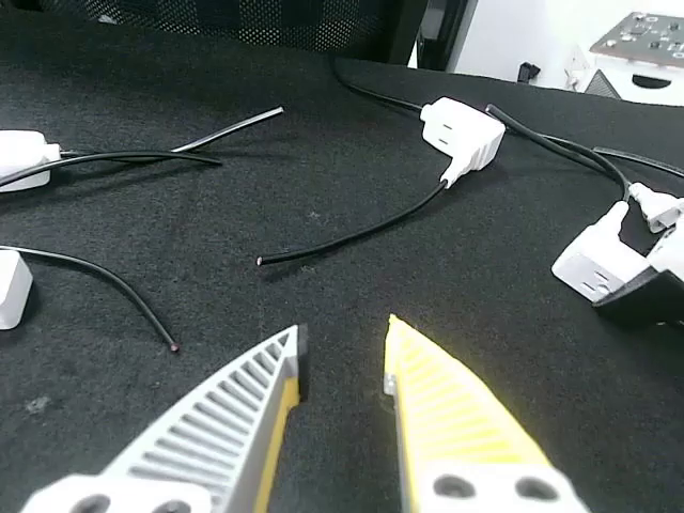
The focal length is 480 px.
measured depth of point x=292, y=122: 32.5 centimeters
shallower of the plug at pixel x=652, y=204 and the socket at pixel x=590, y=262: The socket
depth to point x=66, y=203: 25.1 centimeters
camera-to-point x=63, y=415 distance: 18.0 centimeters
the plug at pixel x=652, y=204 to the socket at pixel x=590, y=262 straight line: 8.7 centimeters
